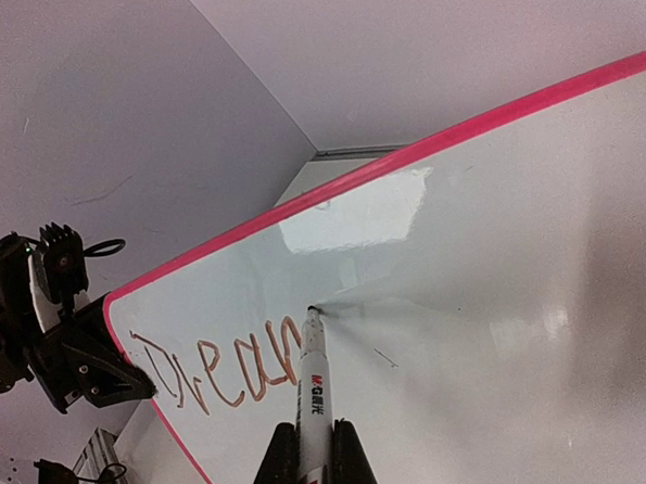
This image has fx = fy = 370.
(1) How far off is the surface at [32, 438] from whoever took this picture? Tell me briefly.
Solution: About 48.8cm.
(2) What's the depth to the surface at [459, 228]? Tell me briefly.
Solution: Roughly 11.7cm from the viewpoint.
(3) Depth estimate for the surface at [444, 370], please. Tell me briefly.
Solution: 13.5cm.
(4) Please tell me the depth of the surface at [321, 162] as seen from the camera. Tell me briefly.
Solution: Depth: 77.1cm.
(5) Which one is farther, camera-wise: the surface at [562, 345] or the surface at [358, 14]? Tell me briefly.
Solution: That's the surface at [358, 14].
